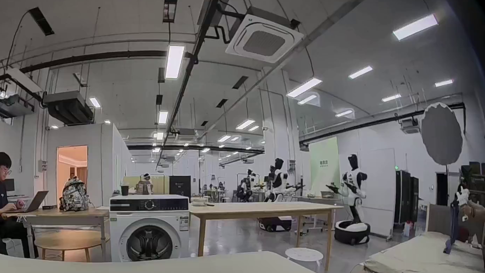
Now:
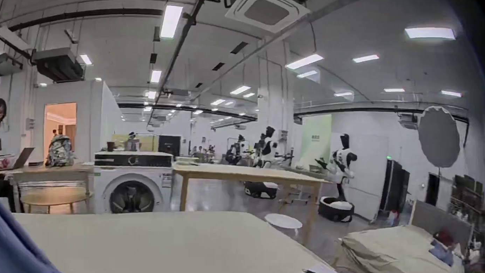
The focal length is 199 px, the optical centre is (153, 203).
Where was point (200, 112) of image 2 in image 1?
[208, 150]
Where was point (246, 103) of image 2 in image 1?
[251, 136]
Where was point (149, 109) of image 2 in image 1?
[157, 150]
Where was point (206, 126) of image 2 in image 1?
[214, 163]
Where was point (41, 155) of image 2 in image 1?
[54, 198]
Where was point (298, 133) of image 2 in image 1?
[306, 161]
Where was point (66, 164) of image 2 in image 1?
[81, 208]
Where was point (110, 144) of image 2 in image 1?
[124, 188]
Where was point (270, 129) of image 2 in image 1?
[279, 161]
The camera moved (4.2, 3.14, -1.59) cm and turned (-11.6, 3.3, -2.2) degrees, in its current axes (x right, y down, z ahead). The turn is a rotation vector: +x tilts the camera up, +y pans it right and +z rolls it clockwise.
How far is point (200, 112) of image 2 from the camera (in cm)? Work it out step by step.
Match in image 1: (208, 150)
Lens distortion: too large to triangulate
Depth ≈ 753.2 cm
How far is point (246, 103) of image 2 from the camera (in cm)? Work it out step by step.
Match in image 1: (251, 136)
Lens distortion: too large to triangulate
Depth ≈ 723.1 cm
